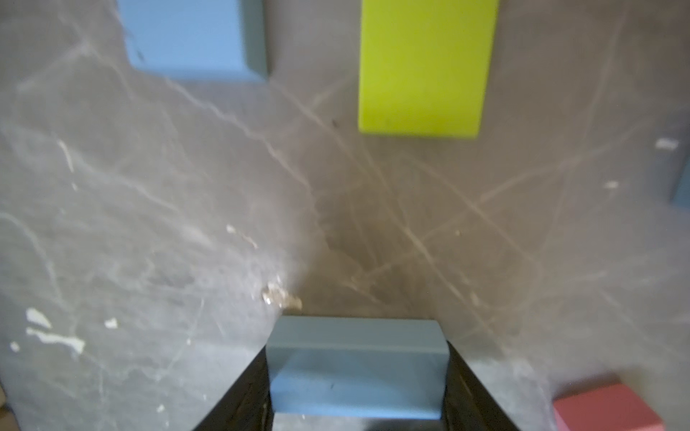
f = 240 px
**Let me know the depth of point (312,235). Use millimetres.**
It's about 85 millimetres away.

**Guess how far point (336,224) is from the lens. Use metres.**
Close to 0.083 metres.

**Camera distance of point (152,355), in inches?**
4.0 inches.

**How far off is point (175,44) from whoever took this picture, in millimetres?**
Depth: 58 millimetres.

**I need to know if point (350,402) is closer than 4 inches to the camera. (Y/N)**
Y

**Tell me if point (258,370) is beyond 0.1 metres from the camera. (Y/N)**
N

